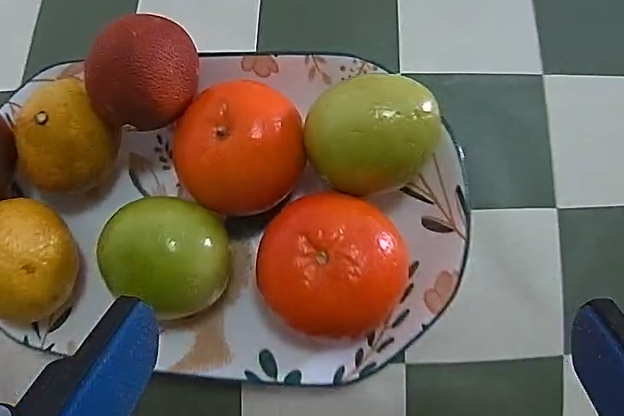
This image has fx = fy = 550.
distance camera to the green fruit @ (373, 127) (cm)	22.1
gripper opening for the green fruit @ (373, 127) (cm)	5.8
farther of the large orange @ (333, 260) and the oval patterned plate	oval patterned plate
